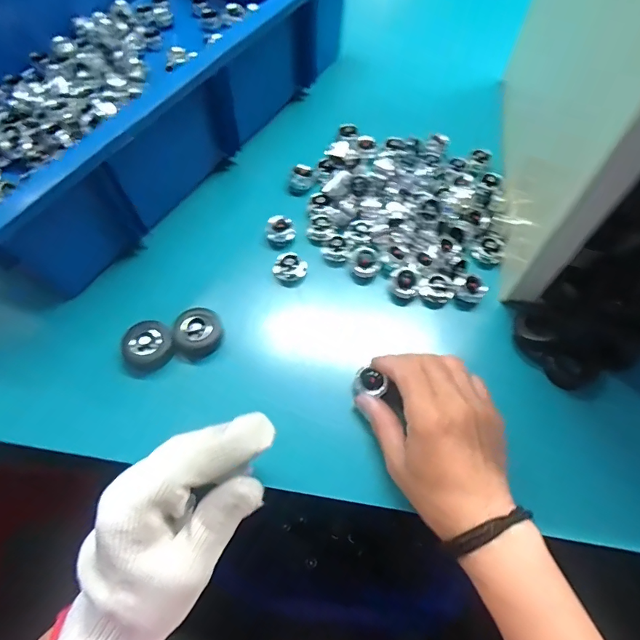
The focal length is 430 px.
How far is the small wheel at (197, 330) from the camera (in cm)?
34.5
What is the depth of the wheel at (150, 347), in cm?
34.1
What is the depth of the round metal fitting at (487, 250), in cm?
37.8
